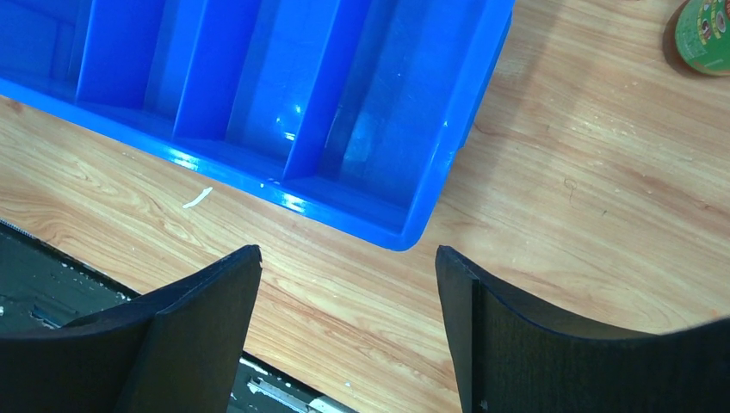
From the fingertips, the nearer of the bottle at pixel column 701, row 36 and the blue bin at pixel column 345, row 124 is the blue bin.
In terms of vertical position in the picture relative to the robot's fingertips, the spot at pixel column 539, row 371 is further down.
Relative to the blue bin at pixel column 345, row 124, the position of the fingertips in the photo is lower.
